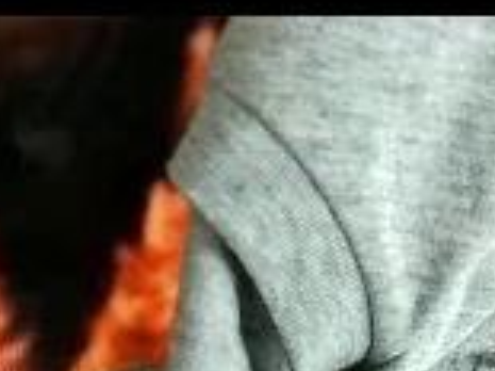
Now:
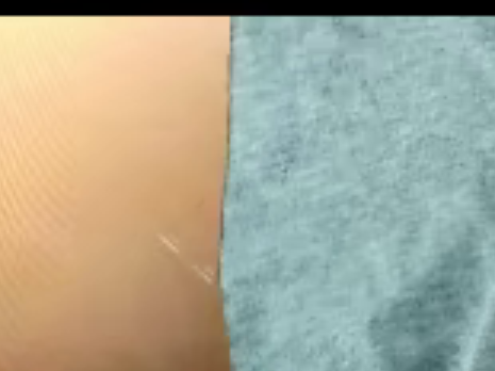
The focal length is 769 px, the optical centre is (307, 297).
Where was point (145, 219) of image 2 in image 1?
out of view
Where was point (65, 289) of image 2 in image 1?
out of view
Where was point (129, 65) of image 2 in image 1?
out of view
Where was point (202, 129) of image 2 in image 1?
out of view
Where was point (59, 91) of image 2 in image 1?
out of view
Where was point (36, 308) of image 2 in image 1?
out of view
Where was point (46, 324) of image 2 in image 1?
out of view
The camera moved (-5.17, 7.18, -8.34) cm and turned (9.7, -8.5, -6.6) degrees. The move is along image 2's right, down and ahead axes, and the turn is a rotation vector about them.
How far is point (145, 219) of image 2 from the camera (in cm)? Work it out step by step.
In image 1: out of view, so can't triangulate
Depth ≈ 19.2 cm
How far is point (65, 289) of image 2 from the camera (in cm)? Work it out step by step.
In image 1: out of view, so can't triangulate
Depth ≈ 18.9 cm
